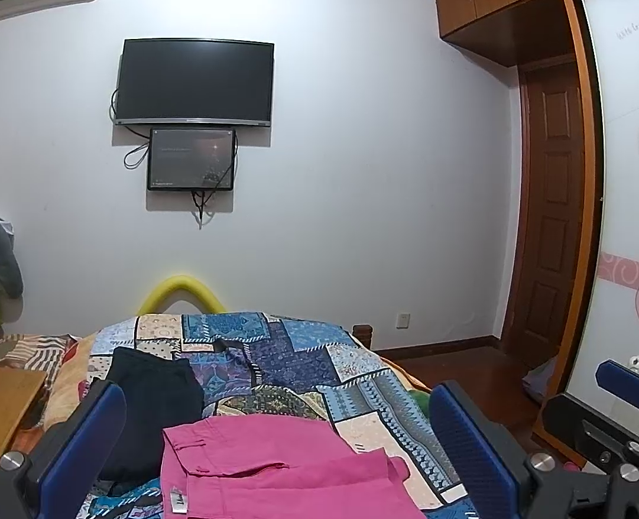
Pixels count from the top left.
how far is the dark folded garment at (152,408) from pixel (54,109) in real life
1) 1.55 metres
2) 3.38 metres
1
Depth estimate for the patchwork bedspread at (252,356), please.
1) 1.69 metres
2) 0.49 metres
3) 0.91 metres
3
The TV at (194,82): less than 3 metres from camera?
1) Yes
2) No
1
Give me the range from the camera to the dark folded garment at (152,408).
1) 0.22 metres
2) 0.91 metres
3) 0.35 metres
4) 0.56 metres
4
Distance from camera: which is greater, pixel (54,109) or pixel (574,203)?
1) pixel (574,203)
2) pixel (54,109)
1
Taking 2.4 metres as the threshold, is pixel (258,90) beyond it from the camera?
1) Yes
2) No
2
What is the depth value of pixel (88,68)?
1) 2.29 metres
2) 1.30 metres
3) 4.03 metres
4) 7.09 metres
2
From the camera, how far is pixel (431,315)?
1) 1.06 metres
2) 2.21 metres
2
